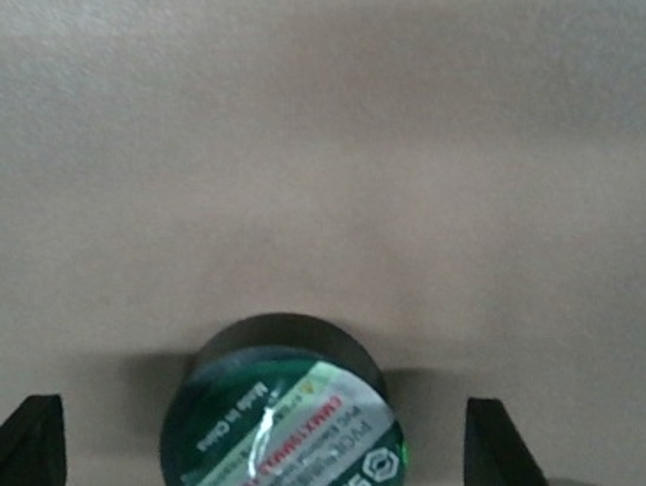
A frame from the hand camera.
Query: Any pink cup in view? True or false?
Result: false
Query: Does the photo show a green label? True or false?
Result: true
